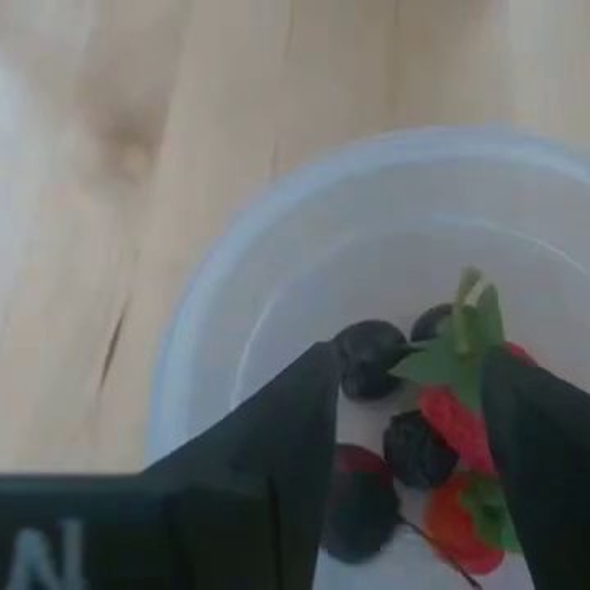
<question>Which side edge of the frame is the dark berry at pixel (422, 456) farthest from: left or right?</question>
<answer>left</answer>
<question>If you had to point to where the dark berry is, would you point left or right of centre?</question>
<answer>right</answer>
